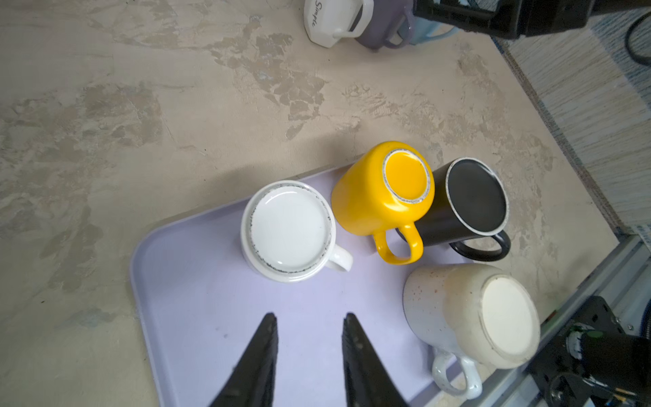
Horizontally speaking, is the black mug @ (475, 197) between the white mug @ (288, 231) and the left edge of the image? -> No.
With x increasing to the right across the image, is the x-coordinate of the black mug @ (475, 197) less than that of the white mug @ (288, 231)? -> No.
